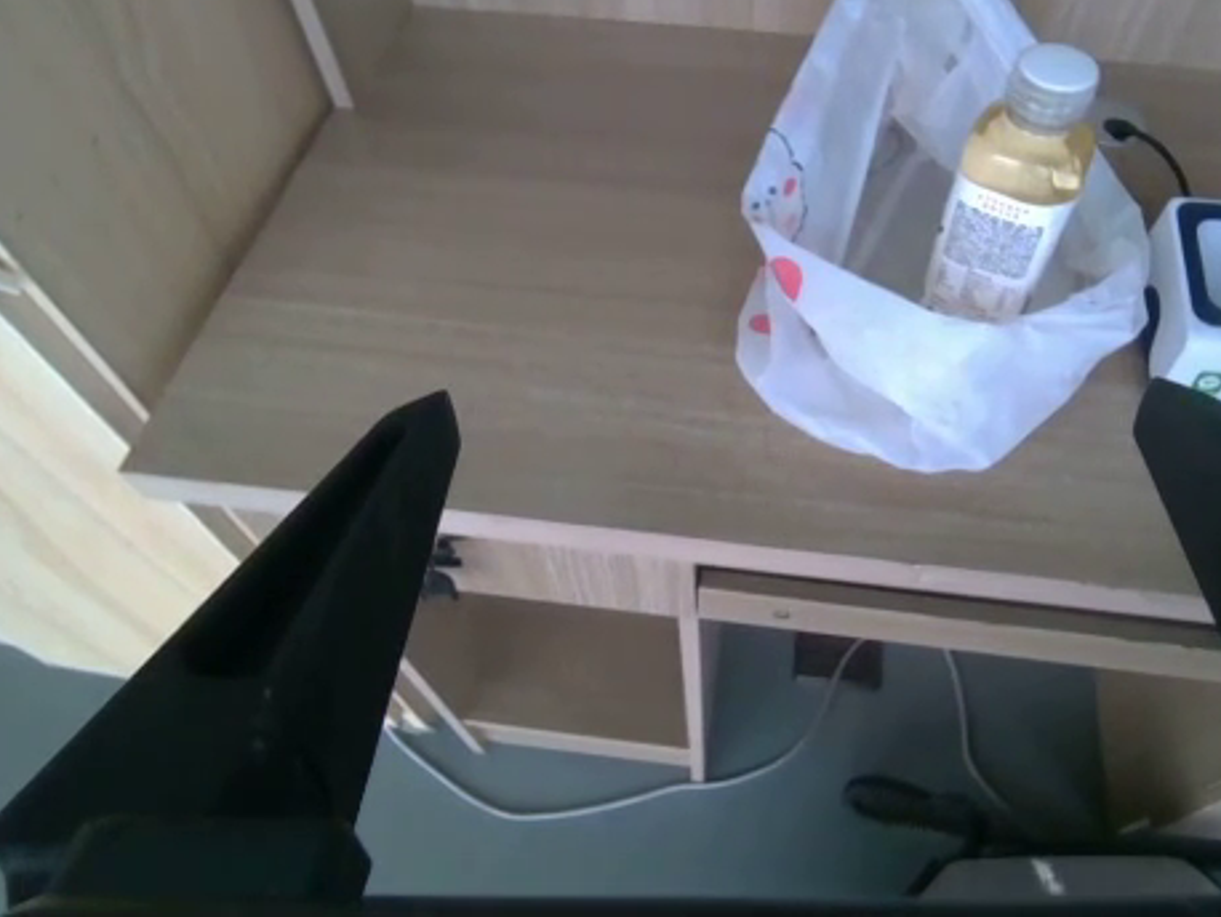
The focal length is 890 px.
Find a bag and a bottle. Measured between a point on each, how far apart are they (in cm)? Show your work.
Bag: pixel (921, 387), depth ≈ 43.2 cm
Bottle: pixel (1027, 153), depth ≈ 41.4 cm
Gap in the image plane ≈ 11.9 cm
Depth gap = 43.2 − 41.4 = 1.8 cm
Total distance = √(gap in the image plane² + depth gap²) = √(11.9² + 1.8²) = 12.0 cm
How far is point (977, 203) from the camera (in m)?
0.439
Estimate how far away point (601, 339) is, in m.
0.526
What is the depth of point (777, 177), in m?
0.506
